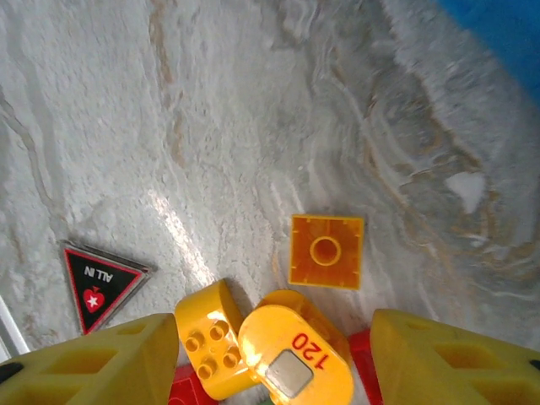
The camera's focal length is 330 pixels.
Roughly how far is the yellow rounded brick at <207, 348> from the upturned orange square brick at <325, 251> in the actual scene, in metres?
0.087 meters
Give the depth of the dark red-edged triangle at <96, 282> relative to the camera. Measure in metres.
0.209 meters
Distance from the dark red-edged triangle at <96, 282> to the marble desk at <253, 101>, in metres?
0.151 meters
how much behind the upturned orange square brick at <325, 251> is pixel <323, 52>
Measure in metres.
0.035 meters
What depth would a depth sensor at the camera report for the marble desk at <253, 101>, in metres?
0.197 meters
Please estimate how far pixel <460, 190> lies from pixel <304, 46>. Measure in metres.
0.118 meters
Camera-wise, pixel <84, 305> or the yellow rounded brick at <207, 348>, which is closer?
The yellow rounded brick at <207, 348>
